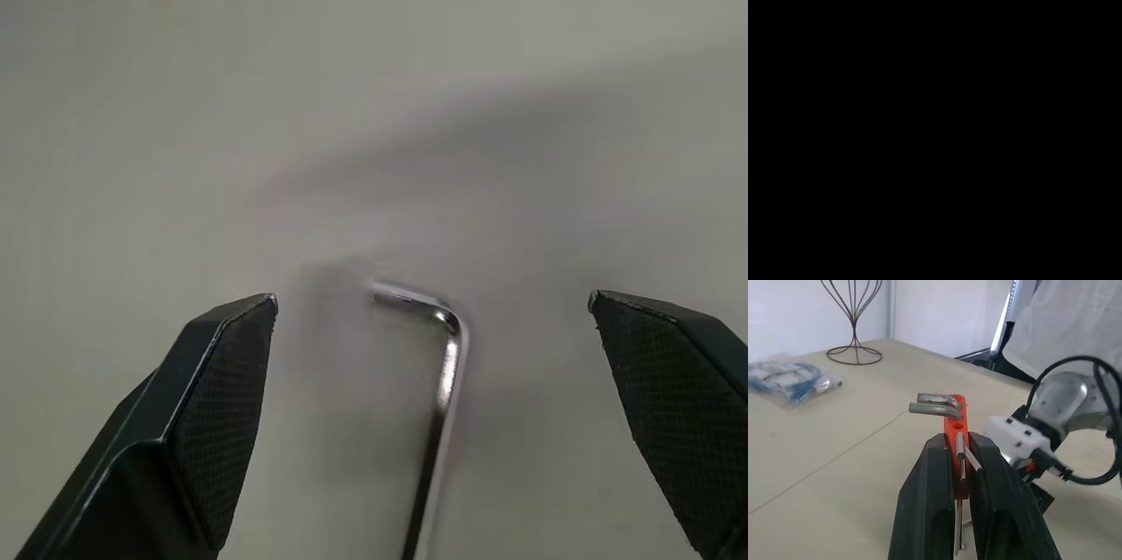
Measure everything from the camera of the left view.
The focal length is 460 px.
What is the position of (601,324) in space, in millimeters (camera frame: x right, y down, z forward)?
(50, 10, 97)

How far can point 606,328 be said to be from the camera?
0.095m

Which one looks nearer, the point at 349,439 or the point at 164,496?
the point at 164,496

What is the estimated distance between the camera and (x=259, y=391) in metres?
0.088

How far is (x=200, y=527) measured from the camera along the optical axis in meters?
0.064

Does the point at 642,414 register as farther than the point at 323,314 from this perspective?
No

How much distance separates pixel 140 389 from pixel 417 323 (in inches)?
3.10

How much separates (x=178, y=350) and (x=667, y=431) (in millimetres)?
78

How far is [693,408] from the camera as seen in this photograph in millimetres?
68

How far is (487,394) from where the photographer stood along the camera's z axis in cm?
12.0

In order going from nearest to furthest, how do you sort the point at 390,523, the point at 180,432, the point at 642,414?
the point at 180,432 < the point at 642,414 < the point at 390,523

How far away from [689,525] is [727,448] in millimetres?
16

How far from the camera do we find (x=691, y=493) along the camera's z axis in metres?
0.068

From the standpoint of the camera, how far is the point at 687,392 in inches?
2.72

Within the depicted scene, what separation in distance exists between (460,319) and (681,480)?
64mm

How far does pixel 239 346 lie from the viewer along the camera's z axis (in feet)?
0.257

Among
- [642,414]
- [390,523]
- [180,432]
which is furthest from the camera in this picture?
[390,523]

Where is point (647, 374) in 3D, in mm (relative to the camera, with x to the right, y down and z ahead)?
(49, 17, 79)

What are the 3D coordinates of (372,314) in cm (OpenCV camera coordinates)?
(0.1, 1.0, 12.8)

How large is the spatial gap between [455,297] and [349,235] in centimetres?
3.6

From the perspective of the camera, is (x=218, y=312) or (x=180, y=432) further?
(x=218, y=312)

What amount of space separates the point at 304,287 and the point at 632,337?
8.2 centimetres

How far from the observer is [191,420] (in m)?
0.061
